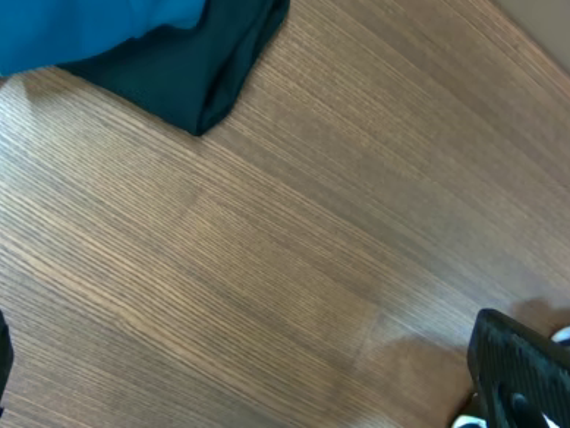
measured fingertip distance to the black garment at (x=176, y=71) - 20.6 cm
